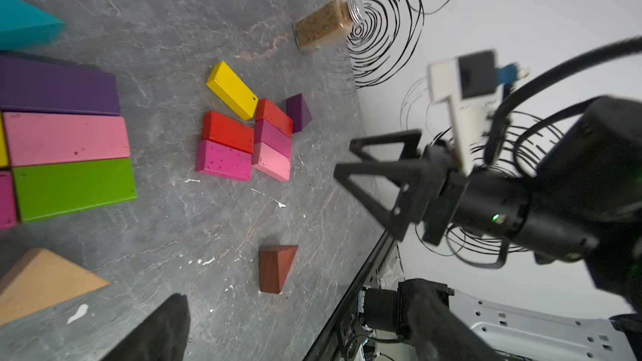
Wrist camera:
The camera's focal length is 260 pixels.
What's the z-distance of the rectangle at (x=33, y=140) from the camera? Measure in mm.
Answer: around 149 mm
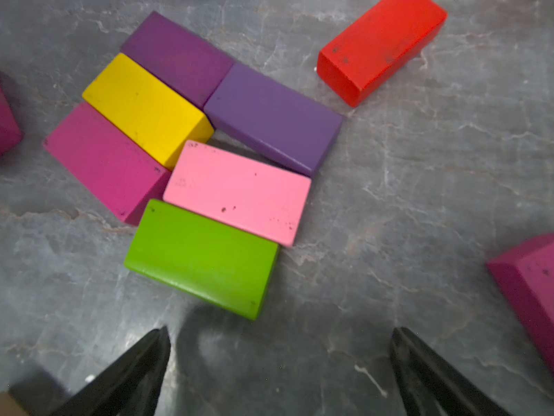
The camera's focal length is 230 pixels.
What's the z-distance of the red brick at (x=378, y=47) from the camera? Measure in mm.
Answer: around 112 mm
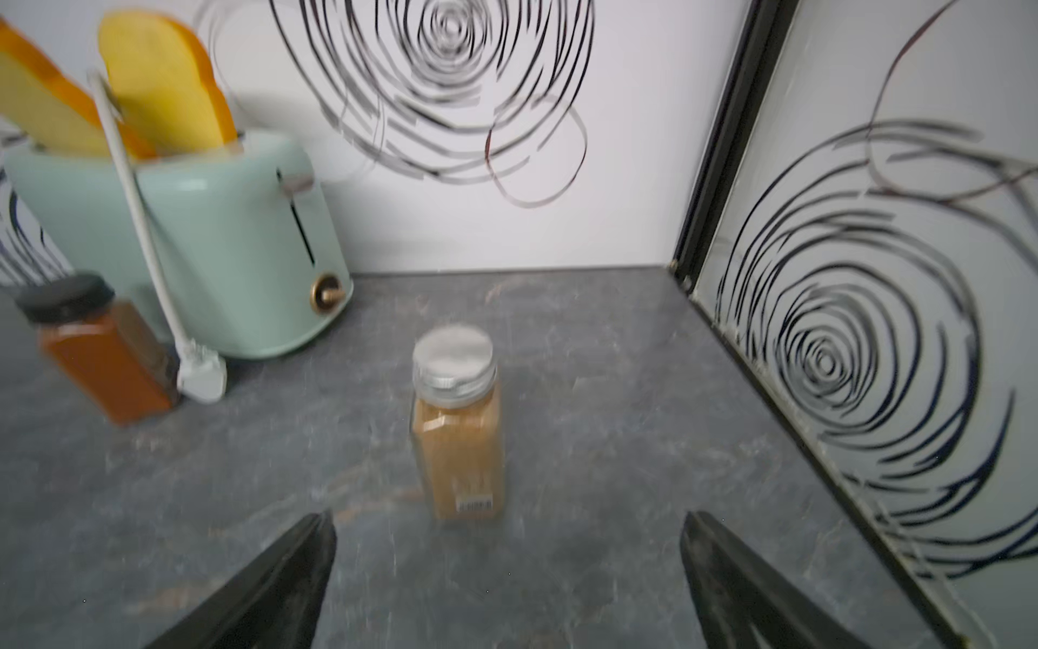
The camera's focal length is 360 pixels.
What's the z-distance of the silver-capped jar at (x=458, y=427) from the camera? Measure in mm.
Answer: around 183 mm
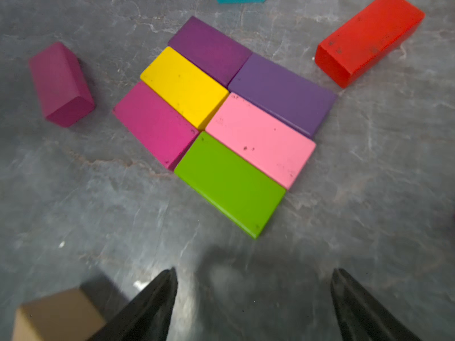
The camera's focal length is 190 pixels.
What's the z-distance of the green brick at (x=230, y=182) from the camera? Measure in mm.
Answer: around 105 mm
